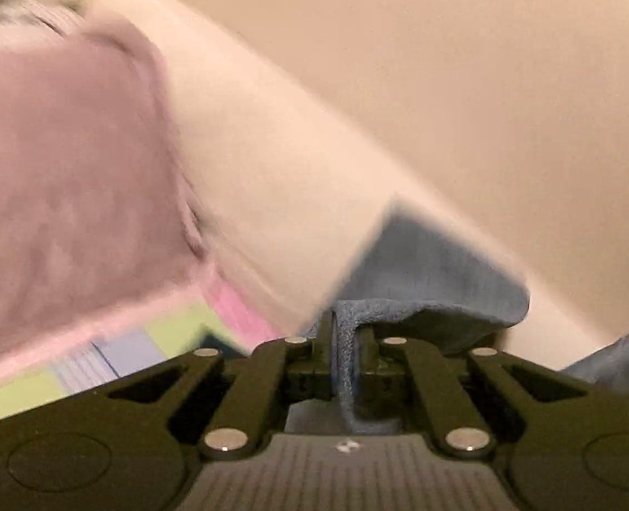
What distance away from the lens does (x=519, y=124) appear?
0.619m

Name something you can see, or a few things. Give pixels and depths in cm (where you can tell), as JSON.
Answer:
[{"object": "plain cream wall", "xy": [466, 61], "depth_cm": 63.4}, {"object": "pink fleece blanket", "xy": [35, 177], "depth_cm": 42.8}, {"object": "blue denim garment", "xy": [427, 277]}, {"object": "pastel patchwork cover", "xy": [24, 387], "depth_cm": 38.4}]

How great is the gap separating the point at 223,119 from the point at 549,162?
0.549 meters

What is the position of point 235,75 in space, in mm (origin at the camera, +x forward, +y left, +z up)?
(650, 137, 301)

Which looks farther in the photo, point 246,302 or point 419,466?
point 246,302

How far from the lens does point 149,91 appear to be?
57.5cm

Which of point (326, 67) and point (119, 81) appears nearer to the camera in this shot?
point (119, 81)

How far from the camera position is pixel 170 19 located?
28.12 inches

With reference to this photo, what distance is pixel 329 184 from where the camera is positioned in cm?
59.5

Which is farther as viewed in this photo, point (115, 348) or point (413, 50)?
point (413, 50)

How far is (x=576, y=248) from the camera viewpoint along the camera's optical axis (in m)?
0.620

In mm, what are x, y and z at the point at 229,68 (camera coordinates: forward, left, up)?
(654, 151, 316)

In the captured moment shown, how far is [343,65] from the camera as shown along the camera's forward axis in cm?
75.5

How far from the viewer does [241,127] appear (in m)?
0.638

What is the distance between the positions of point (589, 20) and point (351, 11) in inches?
17.76

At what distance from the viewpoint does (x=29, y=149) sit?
42.3cm

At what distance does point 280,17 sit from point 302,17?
6.1cm

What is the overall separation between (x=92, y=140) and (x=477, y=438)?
574 mm
